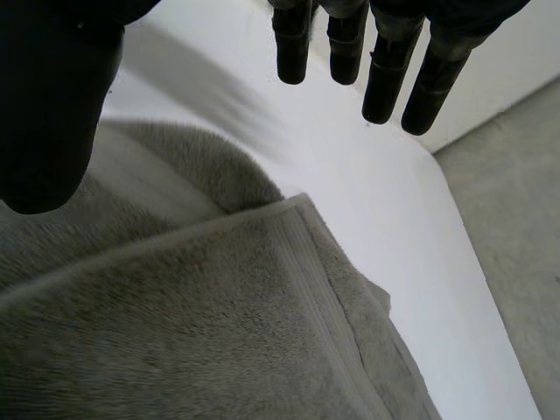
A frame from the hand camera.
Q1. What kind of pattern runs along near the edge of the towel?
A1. There's a flat woven band with parallel ribbed lines near the edge.

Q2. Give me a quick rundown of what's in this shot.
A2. A robot hand's fingers hang over a towel lying on a smooth white surface, with a plain floor-like area off to the right.

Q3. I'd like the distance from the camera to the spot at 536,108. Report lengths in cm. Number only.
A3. 67.1

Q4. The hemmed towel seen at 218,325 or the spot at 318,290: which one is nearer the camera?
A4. hemmed towel seen at 218,325

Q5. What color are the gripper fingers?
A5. The gripper fingers are black.

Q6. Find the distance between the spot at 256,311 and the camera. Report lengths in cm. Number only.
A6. 22.9

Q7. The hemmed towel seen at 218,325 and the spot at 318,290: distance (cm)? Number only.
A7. 9.6

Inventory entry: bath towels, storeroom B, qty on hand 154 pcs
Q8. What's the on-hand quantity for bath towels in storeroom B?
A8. 154 pcs

